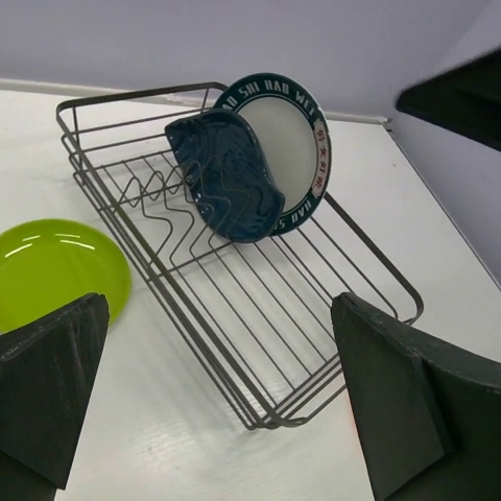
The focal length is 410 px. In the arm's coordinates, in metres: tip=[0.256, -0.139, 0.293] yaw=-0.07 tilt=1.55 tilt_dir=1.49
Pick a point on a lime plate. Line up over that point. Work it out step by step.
Lime plate: at (41, 265)
Spot straight below the gripper: (117, 458)
Gap right in the picture ≈ -0.112 m
Gap up in the picture ≈ 0.179 m
Picture right, in the arm's axes = (cos(yaw), sin(yaw)) = (cos(-0.07), sin(-0.07)) = (0.998, -0.070)
Picture up, in the arm's axes = (-sin(yaw), cos(yaw)) = (0.070, 0.998)
Move = gap right × picture right + gap up × picture up = -0.112 × (0.998, -0.070) + 0.179 × (0.070, 0.998) = (-0.099, 0.186) m
Target = tip + move = (0.256, -0.139) + (-0.099, 0.186) = (0.157, 0.047) m
Length of the move = √((-0.099)² + 0.186²) = 0.211 m
Lined up before the move (within 0.02 m)? 0.211 ≥ 0.02, so no
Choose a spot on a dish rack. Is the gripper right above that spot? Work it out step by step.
Dish rack: at (247, 305)
Spot straight below the gripper: (117, 458)
Gap right in the picture ≈ 0.127 m
Gap up in the picture ≈ 0.182 m
Picture right, in the arm's axes = (cos(yaw), sin(yaw)) = (cos(-0.07), sin(-0.07)) = (0.998, -0.070)
Picture up, in the arm's axes = (-sin(yaw), cos(yaw)) = (0.070, 0.998)
Move = gap right × picture right + gap up × picture up = 0.127 × (0.998, -0.070) + 0.182 × (0.070, 0.998) = (0.139, 0.173) m
Target = tip + move = (0.256, -0.139) + (0.139, 0.173) = (0.395, 0.034) m
Length of the move = √(0.139² + 0.173²) = 0.222 m
Lined up (within 0.02 m)? 0.222 ≥ 0.02, so no
